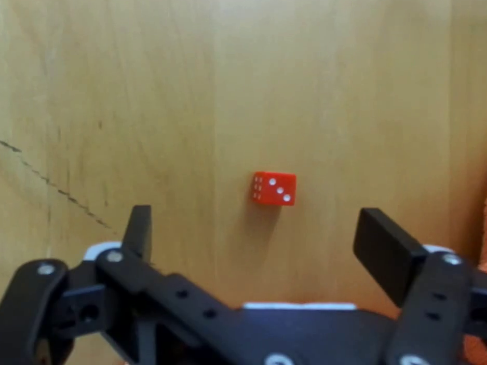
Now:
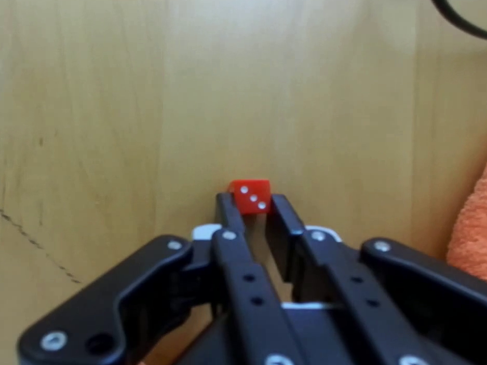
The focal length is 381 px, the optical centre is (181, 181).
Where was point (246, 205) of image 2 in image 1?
moved
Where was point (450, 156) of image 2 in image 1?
[484, 118]
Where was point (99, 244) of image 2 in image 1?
[162, 221]
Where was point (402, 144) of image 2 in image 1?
[439, 110]
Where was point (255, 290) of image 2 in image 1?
on the gripper
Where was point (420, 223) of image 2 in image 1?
[457, 183]
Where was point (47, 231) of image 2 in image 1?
[112, 211]
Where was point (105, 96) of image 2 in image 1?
[158, 77]
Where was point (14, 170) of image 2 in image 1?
[76, 154]
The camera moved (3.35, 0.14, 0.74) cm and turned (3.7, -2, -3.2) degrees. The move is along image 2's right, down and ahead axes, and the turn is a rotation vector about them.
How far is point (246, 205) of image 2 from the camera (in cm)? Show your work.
Same point in image 1: it moved, so can't triangulate
Estimated depth: about 16.6 cm
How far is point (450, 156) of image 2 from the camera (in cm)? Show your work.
Same point in image 1: (484, 118)
Lens distortion: small
Without the rotation = (484, 118) rotated by (-3.7, 2, 3.2) degrees = (506, 159)
Disparity in x = 506 - 450 = 56 px
Pixels from centre = 506 - 181 = 325 px
Depth = (focal length * move right - pixels from centre * move ahead) / disparity = (381 * 3.35 - 325 * 0.74) / 56 = (1276.35 - 240.5) / 56 = 1035.85 / 56 = 18.5 cm
